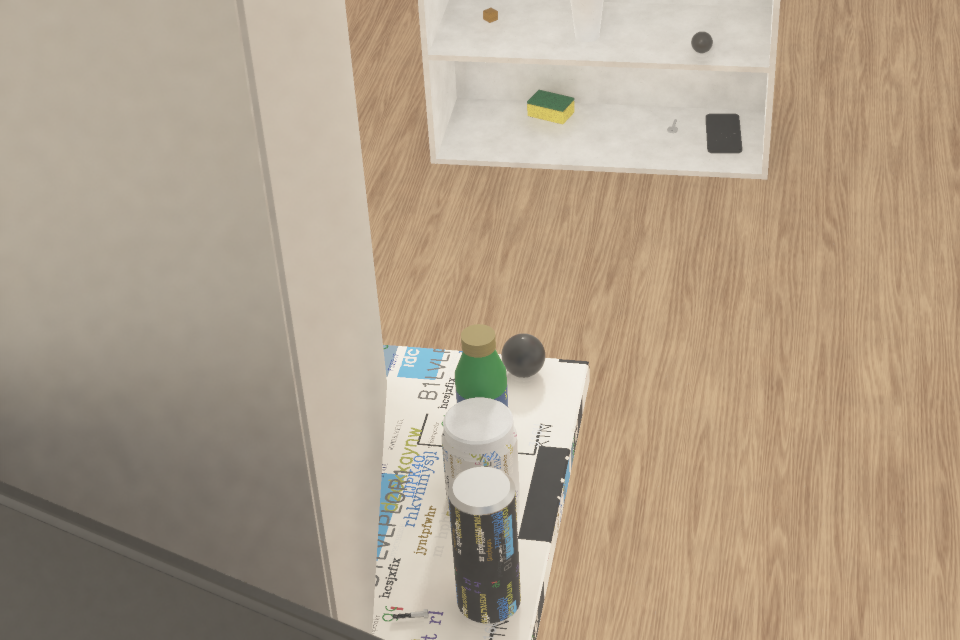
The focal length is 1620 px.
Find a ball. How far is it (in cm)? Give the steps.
Position in the image: (523, 355)
Endpoints: (514, 336), (533, 374)
Size in the image = sqrt((533 - 514)^2 + (374 - 336)^2) = 42 px
Real size ≈ 4.0 cm
Distance = focal length * real size / size in the image = 1620 * 4.0 / 42 = 154.3 cm
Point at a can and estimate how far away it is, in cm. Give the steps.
Position in the image: (485, 544)
Endpoints: (452, 547), (517, 543)
Size in the image = sqrt((517 - 452)^2 + (547 - 543)^2) = 65 px
Real size ≈ 5.1 cm
Distance = focal length * real size / size in the image = 1620 * 5.1 / 65 = 127.1 cm
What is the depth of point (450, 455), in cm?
138.1
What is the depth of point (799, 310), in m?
2.959
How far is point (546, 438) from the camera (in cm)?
150.0
